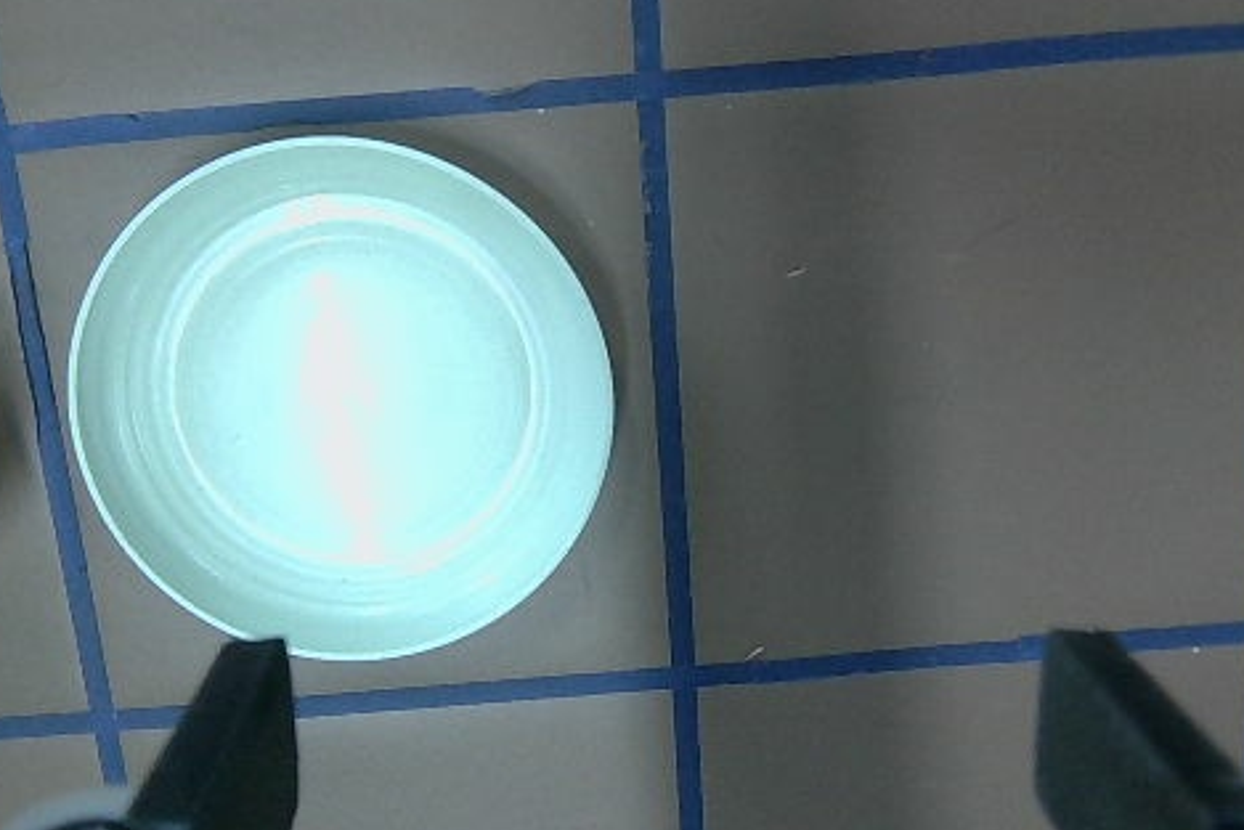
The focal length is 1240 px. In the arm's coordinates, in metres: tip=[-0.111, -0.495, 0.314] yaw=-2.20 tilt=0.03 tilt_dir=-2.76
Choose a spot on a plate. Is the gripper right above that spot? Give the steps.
Plate: at (131, 391)
Spot straight below the gripper: (601, 277)
Offset right in the image ≈ -0.176 m
Offset up in the image ≈ -0.037 m
Image right, in the arm's axes = (cos(yaw), sin(yaw)) = (cos(-2.20), sin(-2.20)) = (-0.589, -0.808)
Image up, in the arm's axes = (-sin(yaw), cos(yaw)) = (0.808, -0.589)
Move = offset right × image right + offset up × image up = -0.176 × (-0.589, -0.808) + (-0.037) × (0.808, -0.589) = (0.074, 0.164) m
New position = tip + move = (-0.111, -0.495) + (0.074, 0.164) = (-0.037, -0.331) m
Distance to move = √(0.074² + 0.164²) = 0.180 m
Lined up (within 0.02 m)? 0.180 ≥ 0.02, so no
